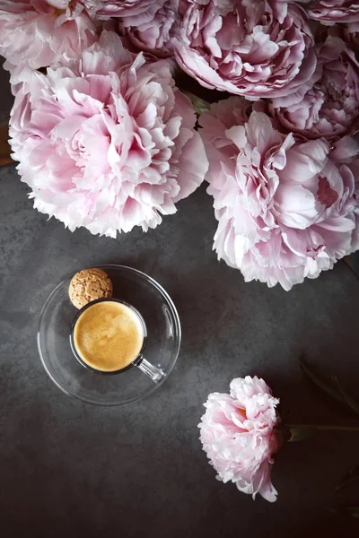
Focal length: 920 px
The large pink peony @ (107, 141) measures 12 cm across.
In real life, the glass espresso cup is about 10 cm long.
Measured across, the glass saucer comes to 13 cm.
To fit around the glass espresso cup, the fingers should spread 7 cm.
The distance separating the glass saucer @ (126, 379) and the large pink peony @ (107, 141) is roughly 31 cm.
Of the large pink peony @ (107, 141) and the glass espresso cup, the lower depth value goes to the large pink peony.
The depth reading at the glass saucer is 85 cm.
